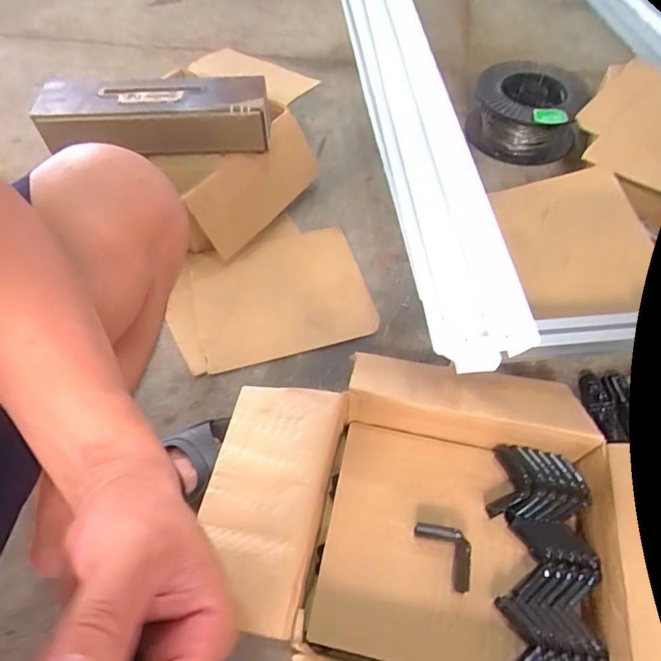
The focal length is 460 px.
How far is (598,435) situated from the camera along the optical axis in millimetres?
561

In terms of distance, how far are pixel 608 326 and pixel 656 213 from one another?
0.46m

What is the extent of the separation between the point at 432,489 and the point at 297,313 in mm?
355

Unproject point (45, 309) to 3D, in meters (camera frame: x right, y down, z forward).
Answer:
(-0.168, -0.012, 0.274)

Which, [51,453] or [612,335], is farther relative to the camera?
[612,335]

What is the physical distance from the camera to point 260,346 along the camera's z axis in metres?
0.76

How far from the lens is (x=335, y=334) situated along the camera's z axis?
30.29 inches

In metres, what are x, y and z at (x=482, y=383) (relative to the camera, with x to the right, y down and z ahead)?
(0.210, 0.074, 0.642)

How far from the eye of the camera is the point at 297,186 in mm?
903

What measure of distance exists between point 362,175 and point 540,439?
2.161 feet

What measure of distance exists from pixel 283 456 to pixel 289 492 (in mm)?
45

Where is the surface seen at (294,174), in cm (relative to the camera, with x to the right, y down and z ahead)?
(-7.0, -29.9, 89.3)

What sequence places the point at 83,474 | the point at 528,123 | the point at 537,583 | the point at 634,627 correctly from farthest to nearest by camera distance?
the point at 528,123 > the point at 537,583 > the point at 634,627 > the point at 83,474

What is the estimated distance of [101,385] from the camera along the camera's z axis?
0.883 feet

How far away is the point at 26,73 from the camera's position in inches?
53.80

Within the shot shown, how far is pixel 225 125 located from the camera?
804 millimetres

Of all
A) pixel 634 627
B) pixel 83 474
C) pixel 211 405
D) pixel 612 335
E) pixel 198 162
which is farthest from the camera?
pixel 198 162

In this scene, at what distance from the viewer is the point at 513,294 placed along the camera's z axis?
56.6cm

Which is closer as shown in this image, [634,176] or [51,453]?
[51,453]

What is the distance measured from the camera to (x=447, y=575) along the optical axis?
55.9 centimetres

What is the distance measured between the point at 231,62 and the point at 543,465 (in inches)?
42.01

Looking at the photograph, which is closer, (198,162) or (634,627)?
(634,627)

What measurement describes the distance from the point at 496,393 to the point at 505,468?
0.337 ft
